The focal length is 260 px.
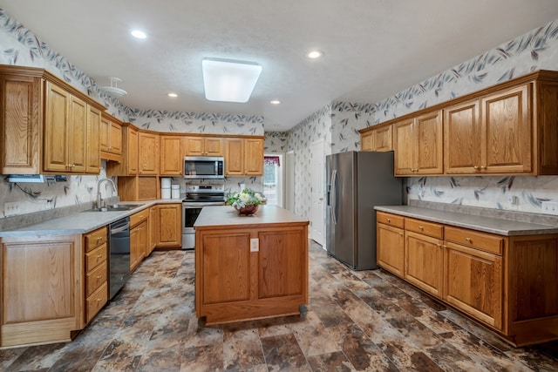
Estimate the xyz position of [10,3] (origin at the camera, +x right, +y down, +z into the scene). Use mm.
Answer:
(-2102, -1429, 2062)

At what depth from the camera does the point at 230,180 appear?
5531mm

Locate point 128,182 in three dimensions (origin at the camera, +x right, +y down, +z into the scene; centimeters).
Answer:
(-266, -6, 465)

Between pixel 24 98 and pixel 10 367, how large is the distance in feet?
6.47

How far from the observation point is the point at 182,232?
15.7 ft

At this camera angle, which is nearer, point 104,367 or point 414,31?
point 104,367

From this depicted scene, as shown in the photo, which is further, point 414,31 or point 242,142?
point 242,142

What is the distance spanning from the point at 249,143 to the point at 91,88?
2658 millimetres

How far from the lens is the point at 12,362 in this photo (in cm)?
187

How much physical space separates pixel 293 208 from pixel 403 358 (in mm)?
5266

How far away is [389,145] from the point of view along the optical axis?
12.7ft

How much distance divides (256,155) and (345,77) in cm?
242

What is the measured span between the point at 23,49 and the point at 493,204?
4797 millimetres

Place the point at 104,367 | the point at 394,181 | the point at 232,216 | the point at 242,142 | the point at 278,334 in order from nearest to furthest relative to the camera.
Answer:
1. the point at 104,367
2. the point at 278,334
3. the point at 232,216
4. the point at 394,181
5. the point at 242,142

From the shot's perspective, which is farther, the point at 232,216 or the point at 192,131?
the point at 192,131

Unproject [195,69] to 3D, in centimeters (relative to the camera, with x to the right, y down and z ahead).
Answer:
(-104, -145, 327)

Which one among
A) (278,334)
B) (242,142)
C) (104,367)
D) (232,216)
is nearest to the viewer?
(104,367)

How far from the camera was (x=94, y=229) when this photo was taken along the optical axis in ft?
7.65

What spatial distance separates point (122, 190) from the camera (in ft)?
15.2

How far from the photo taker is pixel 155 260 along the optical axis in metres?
4.21

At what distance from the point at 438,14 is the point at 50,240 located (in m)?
3.63

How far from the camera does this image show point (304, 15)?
7.18 ft

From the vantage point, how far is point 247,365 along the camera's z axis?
186cm
